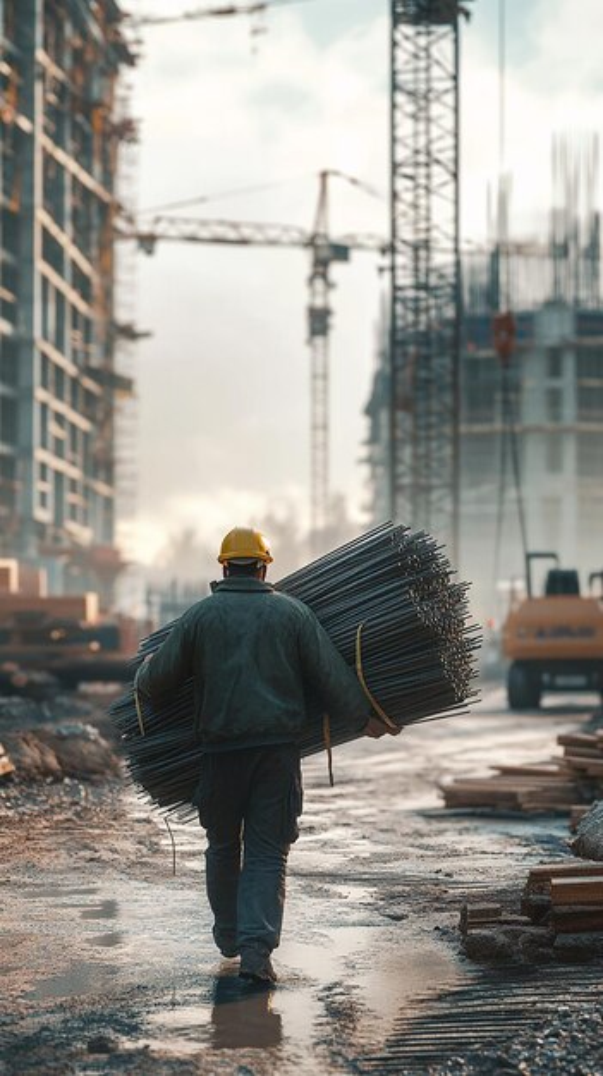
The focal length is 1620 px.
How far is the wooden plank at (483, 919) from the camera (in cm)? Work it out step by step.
Edge pixels: (459, 921), (502, 909)
Actual span ≈ 18.3 cm
Span in the image = √((502 - 459)² + (921 - 909)²) = 45 px
Depth = focal length · actual span / span in the image = 1620 · 18.3 / 45 = 658.8 cm
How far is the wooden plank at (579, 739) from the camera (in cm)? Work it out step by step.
Edge pixels: (556, 740), (602, 740)
Actual span ≈ 33.1 cm
Span in the image = 602 - 556 = 46 px
Depth = focal length · actual span / span in the image = 1620 · 33.1 / 46 = 1165.7 cm
